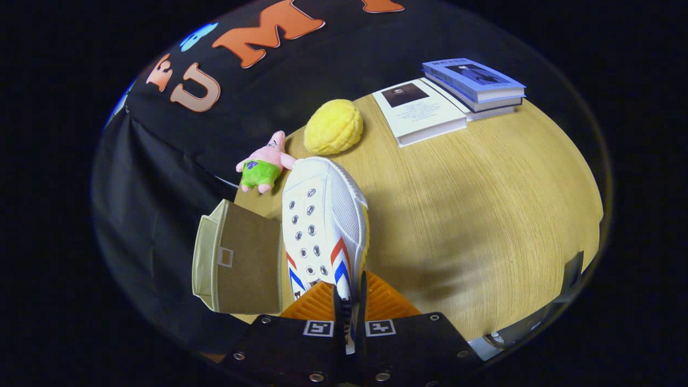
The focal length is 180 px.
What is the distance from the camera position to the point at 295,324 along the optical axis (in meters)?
0.059

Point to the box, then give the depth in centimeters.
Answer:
[239,264], 30.6 centimeters

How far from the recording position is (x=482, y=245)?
0.654ft

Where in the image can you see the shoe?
(324, 220)

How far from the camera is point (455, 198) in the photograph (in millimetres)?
258

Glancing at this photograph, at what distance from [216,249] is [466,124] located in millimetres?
595

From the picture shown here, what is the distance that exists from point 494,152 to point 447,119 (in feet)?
0.402

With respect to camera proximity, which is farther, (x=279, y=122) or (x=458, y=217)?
(x=279, y=122)

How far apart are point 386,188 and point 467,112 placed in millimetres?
269

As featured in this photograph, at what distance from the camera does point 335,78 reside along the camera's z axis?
565 mm

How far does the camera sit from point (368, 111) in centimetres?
47.9

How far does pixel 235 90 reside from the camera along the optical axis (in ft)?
1.785

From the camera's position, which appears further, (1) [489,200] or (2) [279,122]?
(2) [279,122]

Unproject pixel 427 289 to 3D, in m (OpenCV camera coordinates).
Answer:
(0.126, 0.167, 0.212)

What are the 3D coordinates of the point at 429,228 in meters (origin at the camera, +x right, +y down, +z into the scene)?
(0.138, 0.064, 0.261)

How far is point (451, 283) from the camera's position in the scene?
0.197 m

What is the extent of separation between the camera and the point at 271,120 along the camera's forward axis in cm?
73.8

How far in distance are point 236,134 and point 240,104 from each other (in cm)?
21.1

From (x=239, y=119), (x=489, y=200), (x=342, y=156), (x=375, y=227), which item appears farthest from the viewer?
(x=239, y=119)
